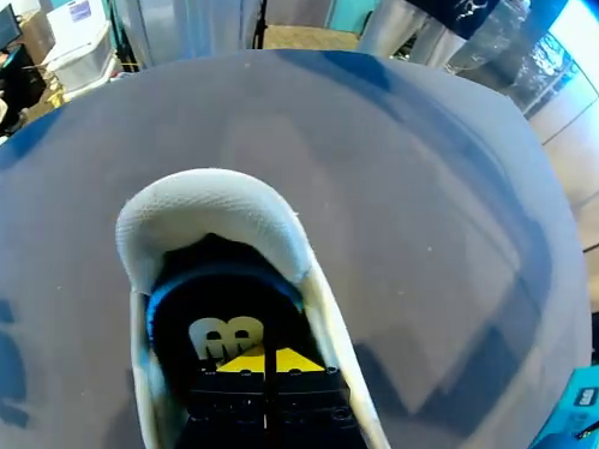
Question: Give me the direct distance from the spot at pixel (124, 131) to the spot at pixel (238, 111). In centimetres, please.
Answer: Just about 11.0 cm.

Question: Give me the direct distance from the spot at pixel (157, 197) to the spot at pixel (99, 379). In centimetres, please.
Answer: Just about 16.8 cm.

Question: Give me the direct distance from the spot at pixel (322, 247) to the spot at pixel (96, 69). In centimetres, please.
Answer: Just about 147.8 cm.

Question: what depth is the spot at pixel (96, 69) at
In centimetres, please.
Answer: 80.6 cm or so.

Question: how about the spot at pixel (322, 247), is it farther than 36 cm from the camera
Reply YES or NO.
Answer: NO

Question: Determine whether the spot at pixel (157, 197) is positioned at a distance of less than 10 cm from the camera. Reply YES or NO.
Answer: YES

